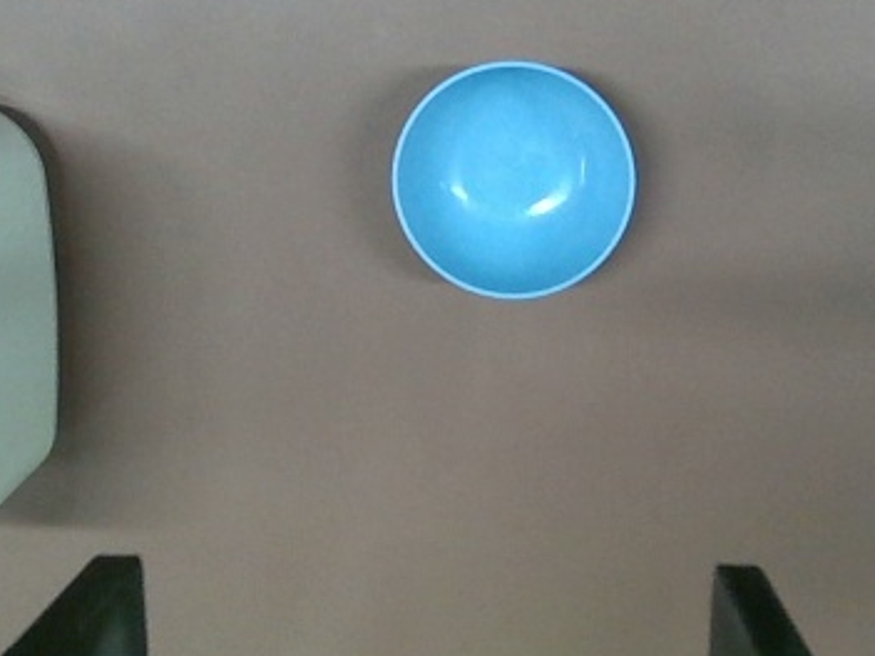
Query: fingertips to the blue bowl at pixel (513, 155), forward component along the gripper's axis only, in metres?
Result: In the pointing direction, the distance still to close between the jaws and the blue bowl at pixel (513, 155) is 0.425 metres.
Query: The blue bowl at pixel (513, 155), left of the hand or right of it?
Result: With respect to the fingers, the blue bowl at pixel (513, 155) is located on the right.
